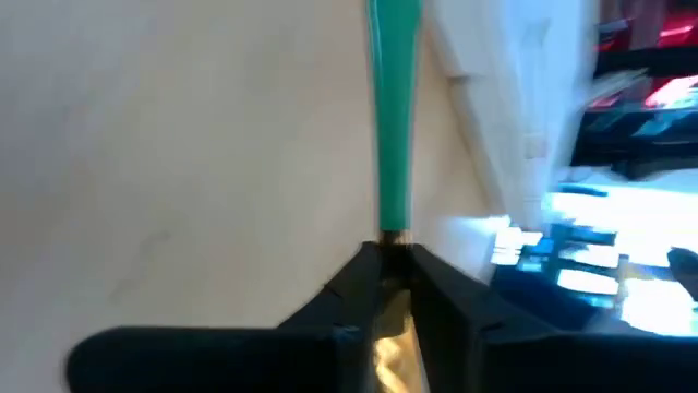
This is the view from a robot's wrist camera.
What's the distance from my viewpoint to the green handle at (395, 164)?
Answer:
The green handle at (395, 164) sits about 9.8 centimeters away.
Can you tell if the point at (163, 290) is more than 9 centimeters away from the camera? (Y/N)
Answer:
Y
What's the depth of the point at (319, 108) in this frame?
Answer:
About 16.1 centimeters from the camera.
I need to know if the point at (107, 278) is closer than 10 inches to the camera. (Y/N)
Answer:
Y
